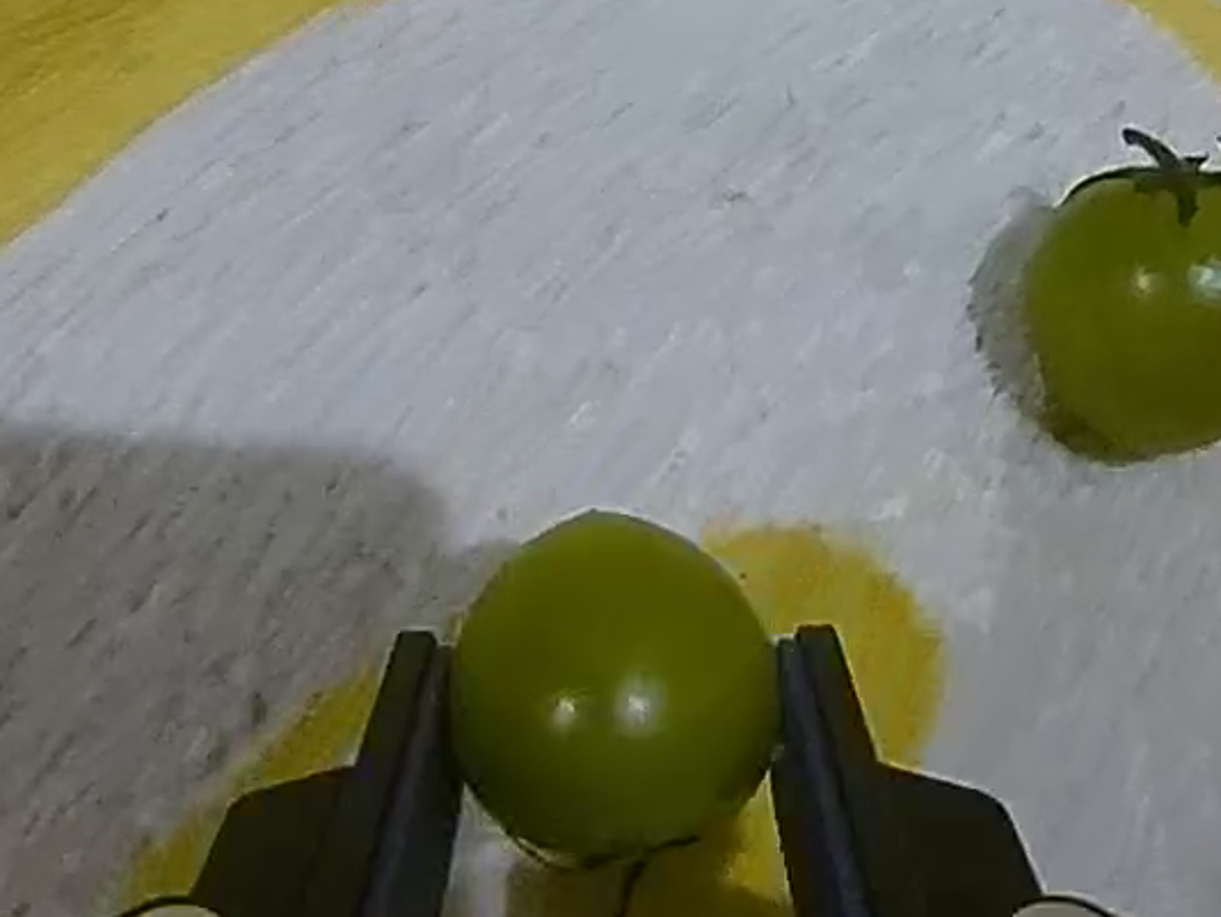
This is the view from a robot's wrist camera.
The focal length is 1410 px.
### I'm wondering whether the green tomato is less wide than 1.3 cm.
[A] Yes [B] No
B

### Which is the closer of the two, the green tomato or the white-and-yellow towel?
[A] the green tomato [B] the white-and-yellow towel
A

